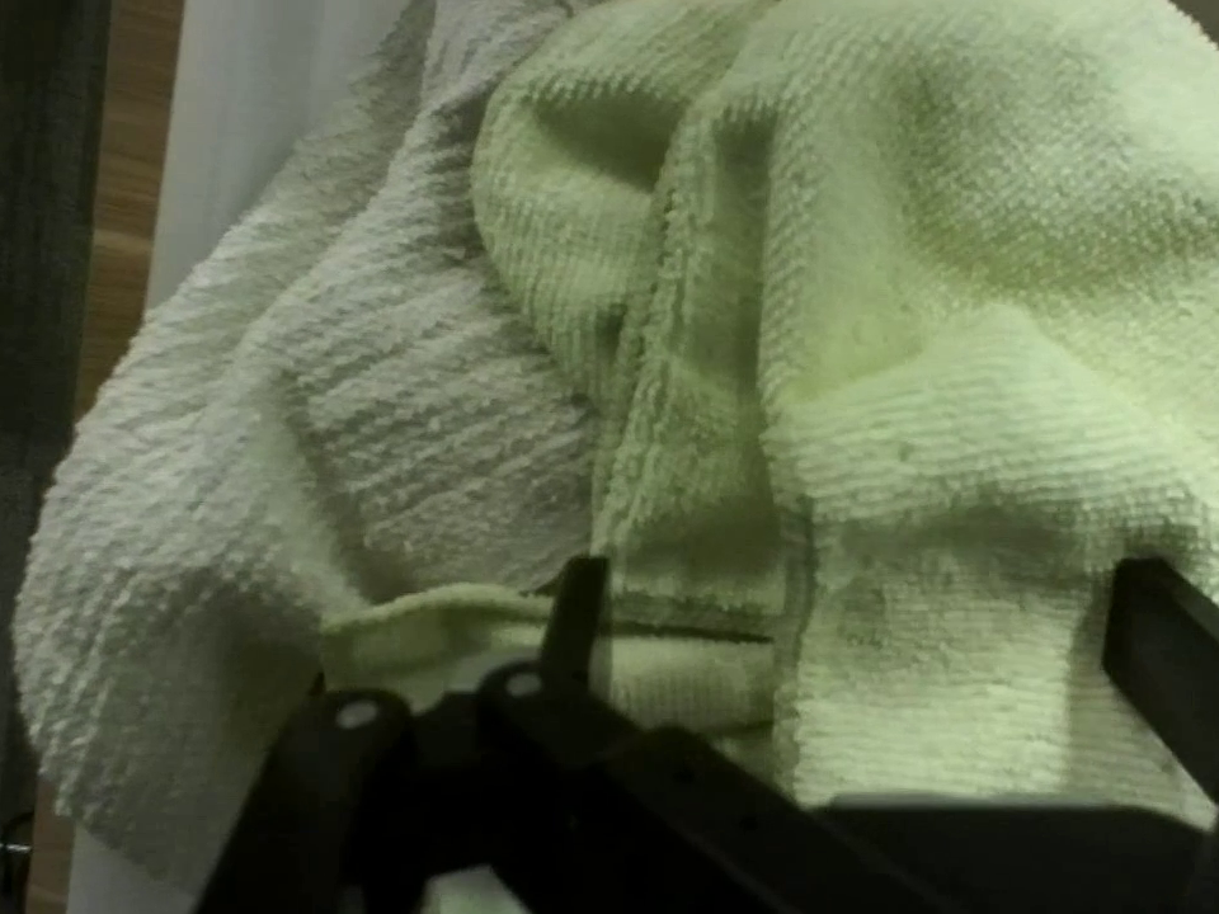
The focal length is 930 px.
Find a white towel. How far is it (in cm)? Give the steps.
Position in the image: (325, 465)
Opposite edges: (178, 291), (526, 587)
Apparent size = √((526 − 178)² + (587 − 291)²) = 457 px
Real size ≈ 8.7 cm
Distance from the camera = focal length × real size ÷ apparent size = 930 × 8.7 ÷ 457 = 17.7 cm
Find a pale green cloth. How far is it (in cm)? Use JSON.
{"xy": [918, 249], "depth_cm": 16.4}
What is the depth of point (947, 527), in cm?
13.5
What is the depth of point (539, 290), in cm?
16.8
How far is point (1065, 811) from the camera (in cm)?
9.5
